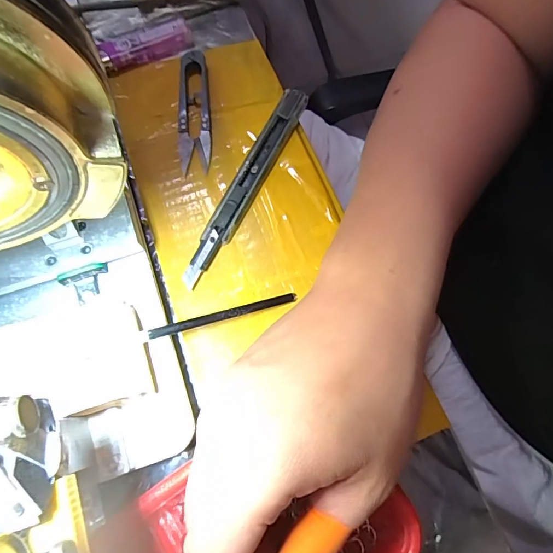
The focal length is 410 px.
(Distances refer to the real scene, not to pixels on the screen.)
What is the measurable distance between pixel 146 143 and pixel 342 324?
0.210m

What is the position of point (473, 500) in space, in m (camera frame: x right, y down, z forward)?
(0.114, 0.130, 0.240)

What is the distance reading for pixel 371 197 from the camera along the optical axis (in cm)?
21.9

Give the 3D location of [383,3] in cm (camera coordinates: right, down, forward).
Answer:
(32.0, -82.2, 124.3)

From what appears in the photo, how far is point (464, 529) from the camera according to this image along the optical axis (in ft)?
0.771

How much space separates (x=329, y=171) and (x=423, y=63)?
0.155m

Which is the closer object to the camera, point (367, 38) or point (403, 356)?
point (403, 356)

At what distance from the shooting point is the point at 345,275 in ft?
0.637

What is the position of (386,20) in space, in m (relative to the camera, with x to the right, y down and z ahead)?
(0.328, -0.765, 1.236)

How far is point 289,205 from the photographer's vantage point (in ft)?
0.935

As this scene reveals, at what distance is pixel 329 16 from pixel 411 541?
51.97 inches

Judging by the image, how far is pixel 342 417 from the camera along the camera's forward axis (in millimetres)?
149

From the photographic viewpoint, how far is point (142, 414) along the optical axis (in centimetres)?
22.5

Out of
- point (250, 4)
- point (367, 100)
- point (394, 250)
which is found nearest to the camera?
point (394, 250)

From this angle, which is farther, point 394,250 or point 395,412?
point 394,250

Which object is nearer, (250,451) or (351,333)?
(250,451)

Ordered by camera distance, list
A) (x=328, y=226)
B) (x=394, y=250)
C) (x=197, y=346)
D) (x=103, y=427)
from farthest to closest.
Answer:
(x=328, y=226)
(x=197, y=346)
(x=103, y=427)
(x=394, y=250)

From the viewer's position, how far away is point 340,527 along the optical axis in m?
0.163

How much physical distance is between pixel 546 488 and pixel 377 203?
27.6 centimetres

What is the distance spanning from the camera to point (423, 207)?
0.675ft

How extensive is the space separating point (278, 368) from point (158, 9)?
323mm

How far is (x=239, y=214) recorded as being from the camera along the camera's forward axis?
273 mm

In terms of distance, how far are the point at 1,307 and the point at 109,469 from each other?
116mm
